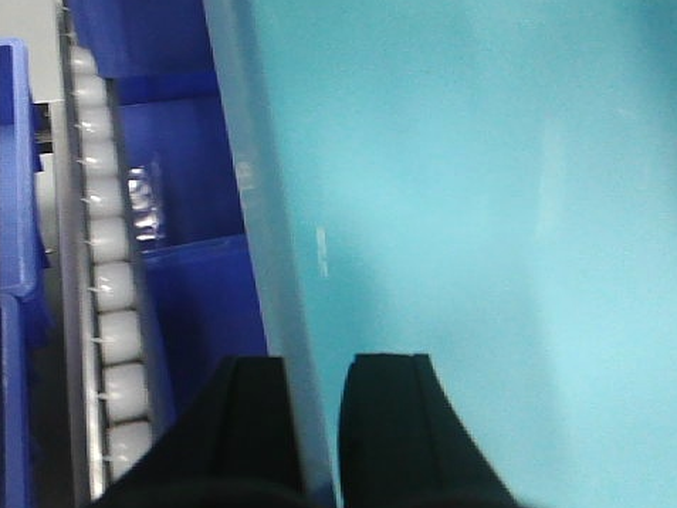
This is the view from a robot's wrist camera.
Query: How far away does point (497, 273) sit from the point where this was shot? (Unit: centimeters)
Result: Its depth is about 22.1 cm.
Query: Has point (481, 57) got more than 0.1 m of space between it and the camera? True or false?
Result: True
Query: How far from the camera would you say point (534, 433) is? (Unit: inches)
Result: 8.8 in from the camera.
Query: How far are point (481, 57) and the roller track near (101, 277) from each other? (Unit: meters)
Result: The distance is about 0.314 m.
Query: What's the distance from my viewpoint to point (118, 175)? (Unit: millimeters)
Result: 505 mm or so.
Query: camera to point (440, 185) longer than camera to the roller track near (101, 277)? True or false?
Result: False
